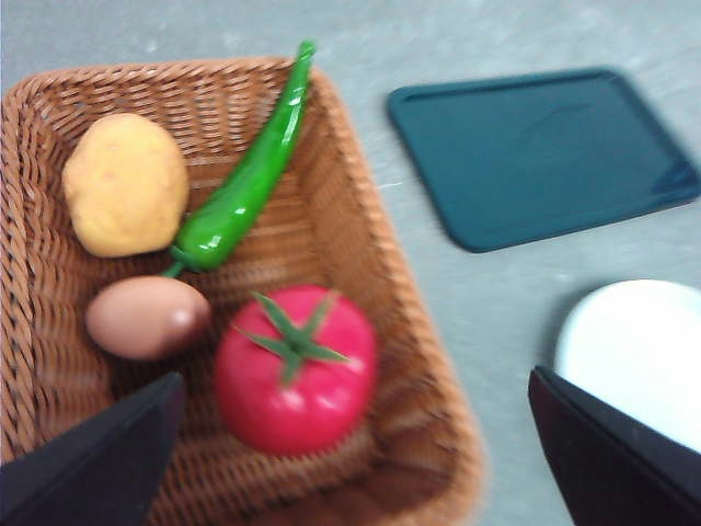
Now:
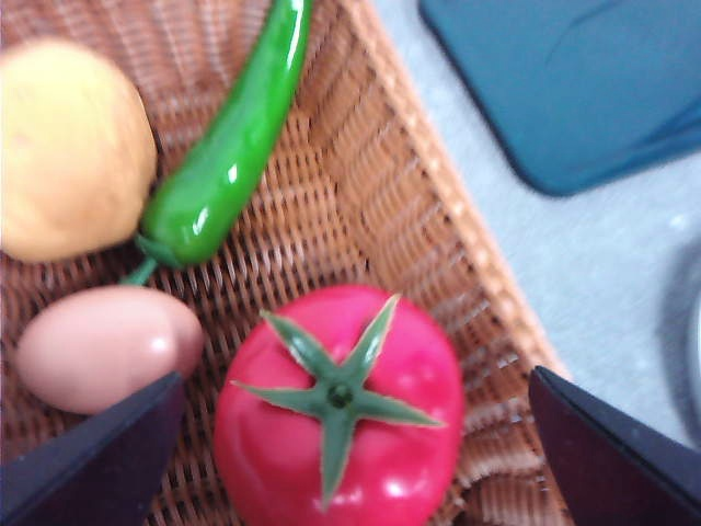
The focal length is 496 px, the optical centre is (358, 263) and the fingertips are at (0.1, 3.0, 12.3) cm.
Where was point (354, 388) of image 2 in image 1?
[305, 342]
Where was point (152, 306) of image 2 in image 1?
[180, 290]
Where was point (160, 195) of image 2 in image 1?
[190, 220]
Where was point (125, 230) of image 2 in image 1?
[165, 241]
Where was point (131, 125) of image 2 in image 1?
[177, 173]
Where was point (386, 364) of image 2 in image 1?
[326, 331]
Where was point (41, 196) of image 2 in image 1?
[117, 212]
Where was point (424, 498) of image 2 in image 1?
[344, 412]
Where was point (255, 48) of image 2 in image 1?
[263, 129]
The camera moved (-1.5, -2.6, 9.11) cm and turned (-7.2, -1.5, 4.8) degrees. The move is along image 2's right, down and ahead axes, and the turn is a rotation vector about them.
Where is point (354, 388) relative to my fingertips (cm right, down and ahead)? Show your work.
Match in image 1: (305, 342)
Lens distortion: small
Corrected for the turn = (305, 342) rotated by (7.2, 1.5, -4.8) degrees = (323, 283)
Disparity in y = 283 − 388 = -105 px
Pixels from centre = 283 − 263 = 20 px
Depth = (focal length × move down − pixels from centre × move ahead) ÷ disparity = (496 × (-2.6) − 20 × 9.11) ÷ (-105) = (-1289.6 − 182.2) ÷ (-105) = -1471.8 ÷ (-105) = 14.0 cm
Right of the camera = (x − centre x) × depth ÷ focal length = (354 − 358) × 14.0 ÷ 496 = -0.1 cm
Down from the camera = (y − centre y) × depth ÷ focal length = (388 − 263) × 14.0 ÷ 496 = 3.5 cm
From the fingertips = (right, down, depth) − fingertips = (-0.1, 3.5, 14.0) − (0.1, 3.0, 12.3) = (-0.2, 0.5, 1.7) cm
Is that point where the fingertips would close? maybe
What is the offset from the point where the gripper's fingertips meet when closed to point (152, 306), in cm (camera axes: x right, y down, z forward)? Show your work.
Match in image 1: (180, 290)
Lens distortion: small
Corrected for the turn = (180, 290) rotated by (7.2, 1.5, -4.8) degrees = (195, 242)
Disparity in y = 242 − 306 = -64 px
Pixels from centre = 242 − 263 = -21 px
Depth = (focal length × move down − pixels from centre × move ahead) ÷ disparity = (496 × (-2.6) − (-21) × 9.11) ÷ (-64) = (-1289.6 − (-191.31)) ÷ (-64) = -1098.29 ÷ (-64) = 17.2 cm
Right of the camera = (x − centre x) × depth ÷ focal length = (152 − 358) × 17.2 ÷ 496 = -7.1 cm
Down from the camera = (y − centre y) × depth ÷ focal length = (306 − 263) × 17.2 ÷ 496 = 1.5 cm
From the fingertips = (right, down, depth) − fingertips = (-7.1, 1.5, 17.2) − (0.1, 3.0, 12.3) = (-7.2, -1.5, 4.9) cm
Is that point where the fingertips would close? no
